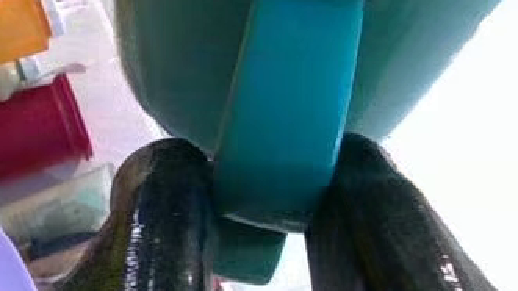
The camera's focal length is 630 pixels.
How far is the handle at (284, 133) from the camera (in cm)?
7.9
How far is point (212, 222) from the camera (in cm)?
8.1
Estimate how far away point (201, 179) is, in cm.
8.0
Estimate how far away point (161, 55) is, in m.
0.12
